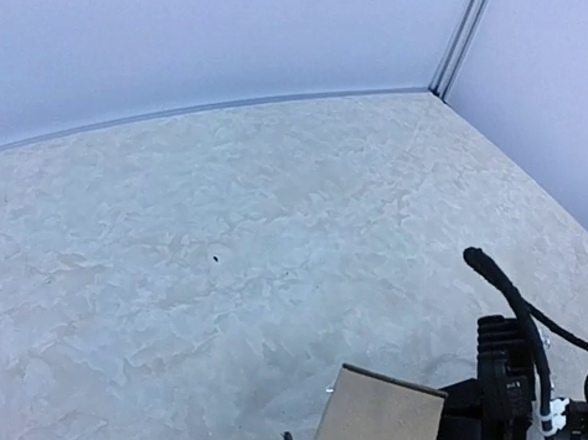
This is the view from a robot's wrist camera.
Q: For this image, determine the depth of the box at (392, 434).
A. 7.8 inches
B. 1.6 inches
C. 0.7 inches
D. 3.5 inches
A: A
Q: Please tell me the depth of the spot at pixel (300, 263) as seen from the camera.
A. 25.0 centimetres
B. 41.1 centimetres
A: B
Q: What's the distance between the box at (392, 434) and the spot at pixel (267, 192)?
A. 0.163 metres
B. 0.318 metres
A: B
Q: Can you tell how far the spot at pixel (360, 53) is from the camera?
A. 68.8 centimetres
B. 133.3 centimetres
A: A
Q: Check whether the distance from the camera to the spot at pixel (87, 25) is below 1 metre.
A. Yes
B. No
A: A
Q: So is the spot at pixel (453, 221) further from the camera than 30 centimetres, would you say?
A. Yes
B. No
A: A
